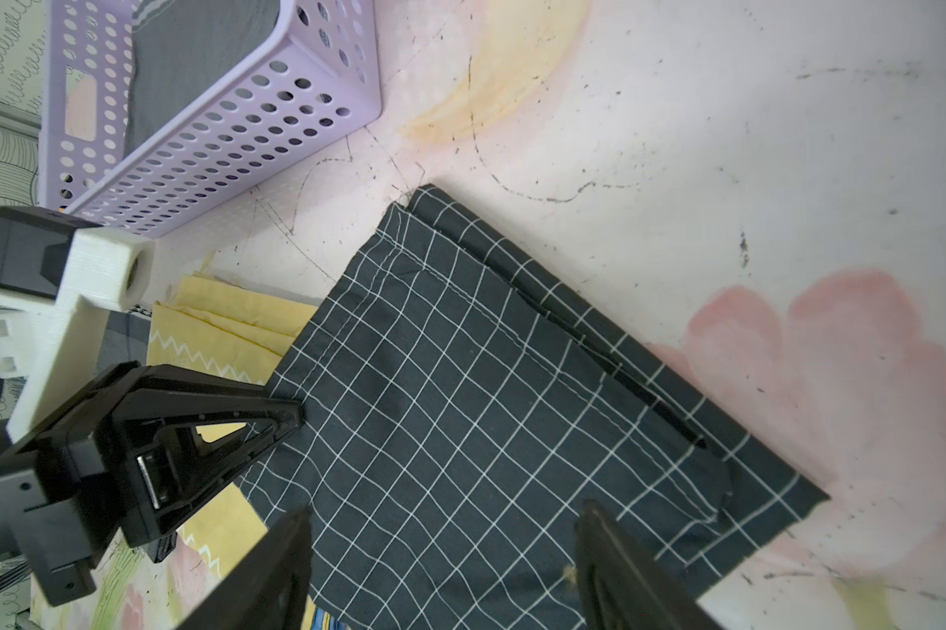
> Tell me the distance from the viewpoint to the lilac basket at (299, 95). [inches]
8.1
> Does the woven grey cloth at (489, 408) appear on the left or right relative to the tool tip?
right
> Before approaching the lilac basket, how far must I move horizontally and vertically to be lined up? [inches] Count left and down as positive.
(3.2, -4.0)
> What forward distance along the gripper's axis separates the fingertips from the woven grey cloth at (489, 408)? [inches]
3.3
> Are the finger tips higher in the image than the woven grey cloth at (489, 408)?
no
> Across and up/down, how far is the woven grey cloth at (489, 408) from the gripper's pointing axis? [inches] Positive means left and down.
(-1.0, 1.3)
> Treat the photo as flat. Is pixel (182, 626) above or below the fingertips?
below
